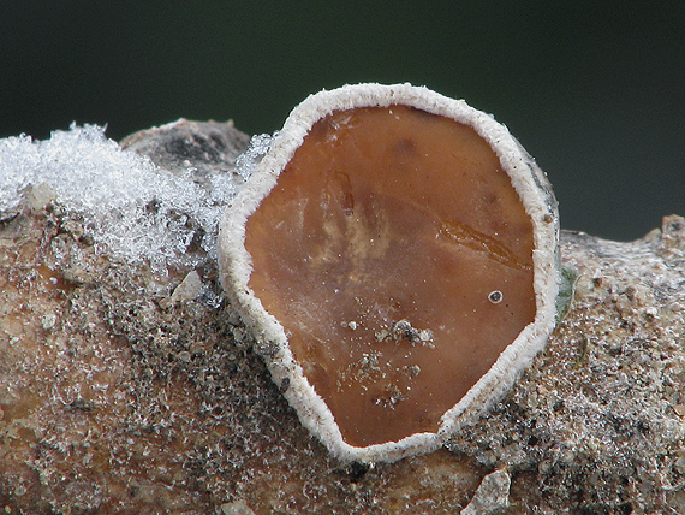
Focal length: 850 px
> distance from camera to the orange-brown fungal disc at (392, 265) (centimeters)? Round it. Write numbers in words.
Three centimetres.
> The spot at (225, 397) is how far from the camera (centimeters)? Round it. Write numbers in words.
Three centimetres.
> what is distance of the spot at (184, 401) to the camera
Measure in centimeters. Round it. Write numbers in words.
Three centimetres.
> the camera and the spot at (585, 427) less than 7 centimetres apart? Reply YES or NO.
YES.
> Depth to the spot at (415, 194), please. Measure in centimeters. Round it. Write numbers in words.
Three centimetres.
